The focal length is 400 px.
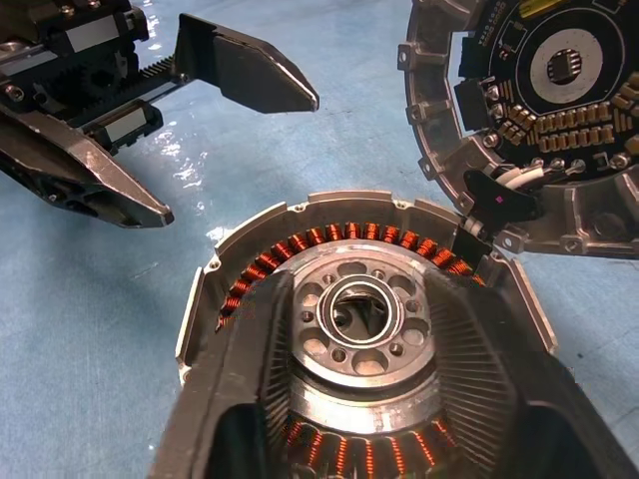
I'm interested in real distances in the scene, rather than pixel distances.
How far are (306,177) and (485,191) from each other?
106 millimetres

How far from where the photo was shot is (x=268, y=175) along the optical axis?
204mm

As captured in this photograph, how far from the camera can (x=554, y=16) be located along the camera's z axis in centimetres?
8.8

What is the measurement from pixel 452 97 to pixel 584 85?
34 mm

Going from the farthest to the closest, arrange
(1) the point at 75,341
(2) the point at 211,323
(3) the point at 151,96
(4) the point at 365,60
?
(4) the point at 365,60 > (3) the point at 151,96 > (1) the point at 75,341 > (2) the point at 211,323

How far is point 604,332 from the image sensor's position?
0.426ft

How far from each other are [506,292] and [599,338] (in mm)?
47

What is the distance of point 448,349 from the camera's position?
0.084 meters

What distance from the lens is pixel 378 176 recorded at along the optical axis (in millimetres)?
197

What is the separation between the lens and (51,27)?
0.123 meters

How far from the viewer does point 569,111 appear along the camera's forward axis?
0.091m

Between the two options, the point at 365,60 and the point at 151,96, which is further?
the point at 365,60

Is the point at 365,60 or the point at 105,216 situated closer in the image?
the point at 105,216

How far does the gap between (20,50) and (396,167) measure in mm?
157

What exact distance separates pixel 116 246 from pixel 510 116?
0.157 m

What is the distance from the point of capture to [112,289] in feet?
0.505

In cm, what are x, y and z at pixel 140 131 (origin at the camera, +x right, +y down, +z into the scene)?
(-7.4, -4.7, 16.5)

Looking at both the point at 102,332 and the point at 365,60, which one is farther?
the point at 365,60

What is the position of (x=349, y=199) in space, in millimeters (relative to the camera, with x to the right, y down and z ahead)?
(11, -14, 130)

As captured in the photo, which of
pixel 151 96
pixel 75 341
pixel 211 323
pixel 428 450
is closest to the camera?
pixel 428 450

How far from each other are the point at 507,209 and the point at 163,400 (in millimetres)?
118

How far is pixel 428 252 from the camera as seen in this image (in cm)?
12.2

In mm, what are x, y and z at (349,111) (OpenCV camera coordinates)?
(22, -82, 245)
